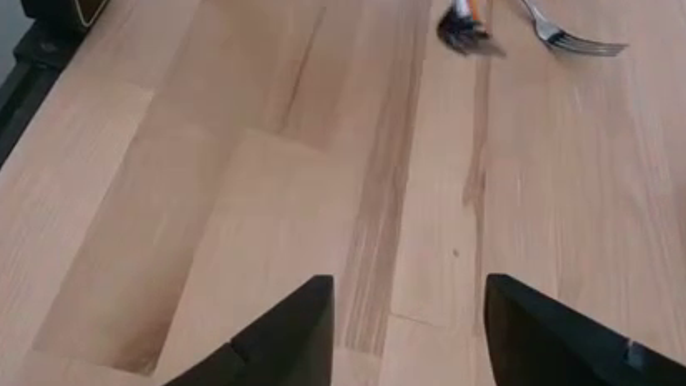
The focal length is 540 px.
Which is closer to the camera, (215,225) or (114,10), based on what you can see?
(215,225)

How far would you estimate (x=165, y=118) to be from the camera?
275 millimetres

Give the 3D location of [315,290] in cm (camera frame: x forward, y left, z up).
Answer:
(9.7, 0.5, -1.7)

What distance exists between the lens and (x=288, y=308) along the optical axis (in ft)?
0.29

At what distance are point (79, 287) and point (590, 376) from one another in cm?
21.2

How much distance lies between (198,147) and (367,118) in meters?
0.10

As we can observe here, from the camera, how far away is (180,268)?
24.0cm

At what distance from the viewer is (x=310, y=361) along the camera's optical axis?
7.9cm

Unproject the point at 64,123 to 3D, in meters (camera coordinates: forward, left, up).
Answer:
(0.258, 0.132, 0.033)

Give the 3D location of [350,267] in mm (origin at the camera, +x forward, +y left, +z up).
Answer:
(262, -4, -36)

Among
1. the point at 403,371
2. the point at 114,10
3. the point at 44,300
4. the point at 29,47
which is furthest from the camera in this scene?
the point at 114,10

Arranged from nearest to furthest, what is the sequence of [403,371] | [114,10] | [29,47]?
[403,371], [29,47], [114,10]

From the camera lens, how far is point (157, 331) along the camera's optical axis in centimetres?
22.4

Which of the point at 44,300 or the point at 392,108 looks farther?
the point at 392,108

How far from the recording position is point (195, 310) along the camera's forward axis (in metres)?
0.23

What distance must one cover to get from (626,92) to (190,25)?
30.8cm

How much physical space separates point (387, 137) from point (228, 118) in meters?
0.09

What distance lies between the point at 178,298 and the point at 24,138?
0.10m

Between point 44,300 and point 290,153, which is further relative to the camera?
point 290,153

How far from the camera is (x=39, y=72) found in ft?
0.88

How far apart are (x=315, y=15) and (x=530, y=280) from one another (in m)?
0.20

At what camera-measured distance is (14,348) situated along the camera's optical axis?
0.21 meters

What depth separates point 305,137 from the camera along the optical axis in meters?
0.29
